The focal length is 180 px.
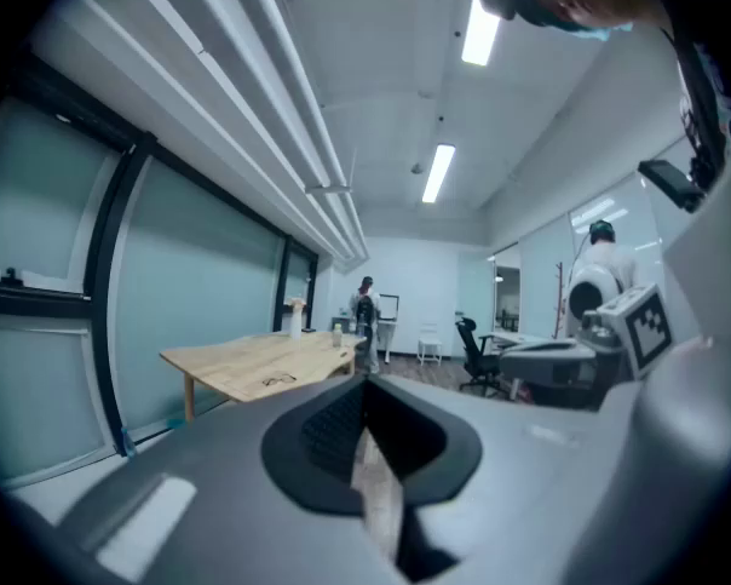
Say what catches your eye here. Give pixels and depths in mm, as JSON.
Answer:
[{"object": "light wooden table", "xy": [257, 361], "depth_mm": 782}, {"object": "person", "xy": [363, 307], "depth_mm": 2609}, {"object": "office chair", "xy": [473, 348], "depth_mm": 2069}]

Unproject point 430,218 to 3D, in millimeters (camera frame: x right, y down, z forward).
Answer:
(1522, -1728, 3978)

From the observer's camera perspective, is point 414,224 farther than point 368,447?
Yes

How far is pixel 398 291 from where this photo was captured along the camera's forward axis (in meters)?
3.89

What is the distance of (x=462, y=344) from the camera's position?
3635mm

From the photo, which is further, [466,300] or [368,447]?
[466,300]

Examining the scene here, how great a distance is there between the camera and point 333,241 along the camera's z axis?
2876mm

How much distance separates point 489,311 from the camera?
362.0 centimetres

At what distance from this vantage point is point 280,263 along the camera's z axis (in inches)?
80.03

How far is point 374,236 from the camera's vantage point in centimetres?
405.8

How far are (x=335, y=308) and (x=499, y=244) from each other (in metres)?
3.79

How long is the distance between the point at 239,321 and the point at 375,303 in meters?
1.90

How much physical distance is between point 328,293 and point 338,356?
1.97 meters

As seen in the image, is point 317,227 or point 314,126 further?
point 317,227

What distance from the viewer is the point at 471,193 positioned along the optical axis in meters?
3.21

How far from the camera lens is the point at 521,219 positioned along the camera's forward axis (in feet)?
8.54

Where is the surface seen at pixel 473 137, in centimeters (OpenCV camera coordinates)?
(152.3, -215.0, 185.5)

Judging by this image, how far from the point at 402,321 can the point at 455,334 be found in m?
1.20
